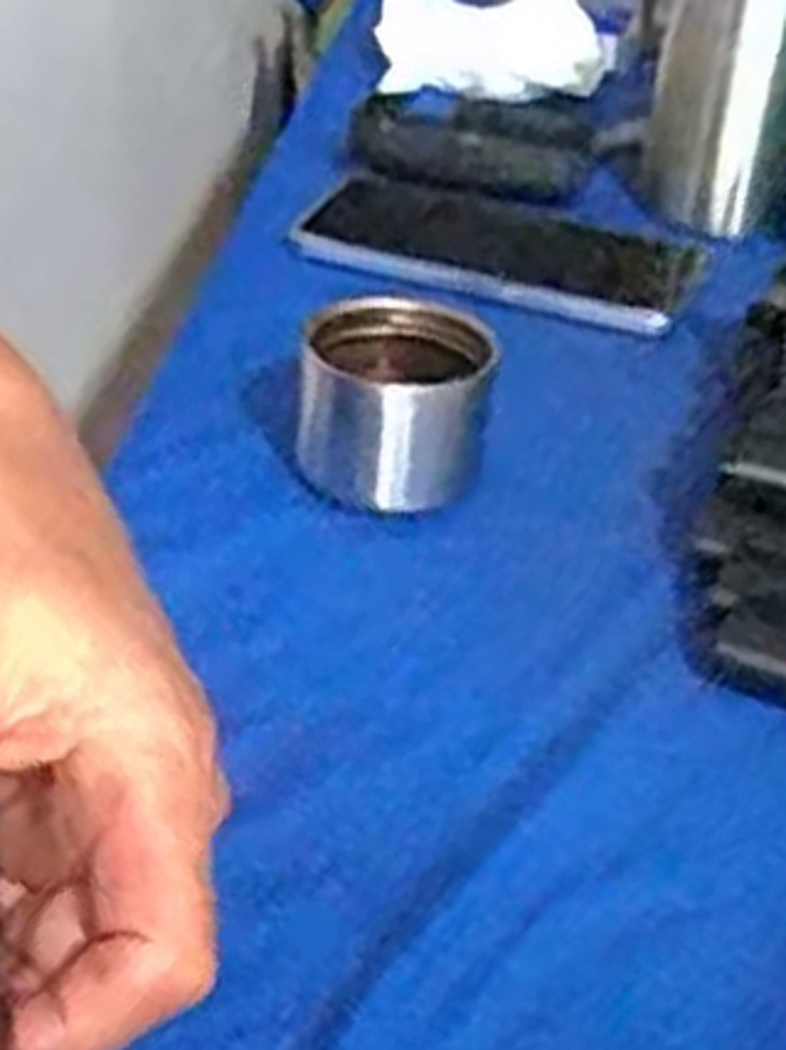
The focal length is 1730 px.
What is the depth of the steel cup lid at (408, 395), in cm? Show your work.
Edge pixels: (395, 296), (395, 519)
True span ≈ 7.3 cm
Apparent span = 519 − 296 = 223 px
Depth = focal length × true span / apparent span = 1730 × 7.3 / 223 = 56.6 cm
